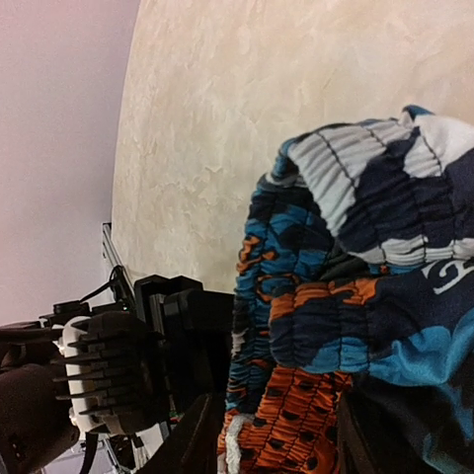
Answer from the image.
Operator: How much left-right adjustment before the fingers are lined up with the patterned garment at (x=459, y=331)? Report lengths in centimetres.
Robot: It's 4.0 centimetres to the right.
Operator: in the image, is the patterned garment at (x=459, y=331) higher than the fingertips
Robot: Yes.
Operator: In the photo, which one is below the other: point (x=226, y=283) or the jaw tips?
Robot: In the photo, the jaw tips are below point (x=226, y=283).
